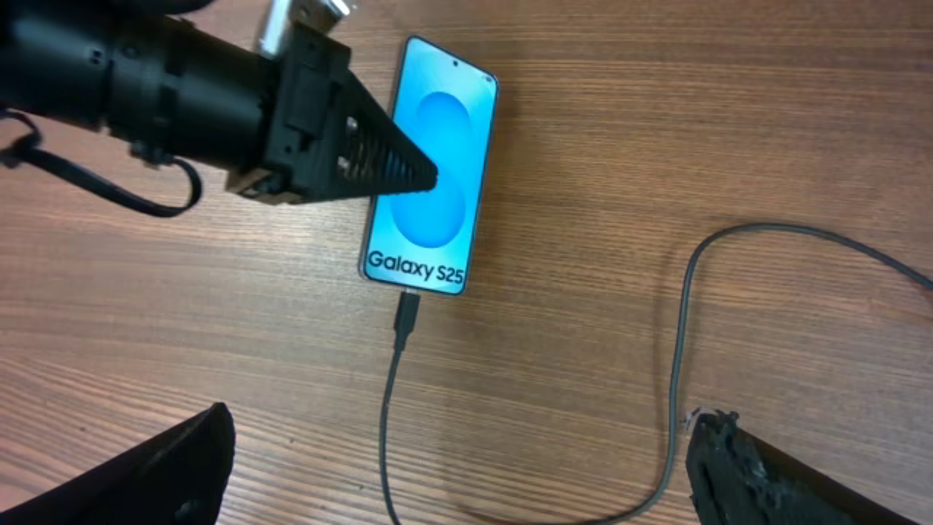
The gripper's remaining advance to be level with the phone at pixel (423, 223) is 8 inches.
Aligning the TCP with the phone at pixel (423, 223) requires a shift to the left.
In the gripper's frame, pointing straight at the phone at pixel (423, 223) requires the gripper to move down.
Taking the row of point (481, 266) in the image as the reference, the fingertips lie below it.
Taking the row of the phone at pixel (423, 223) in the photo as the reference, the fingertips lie below it.
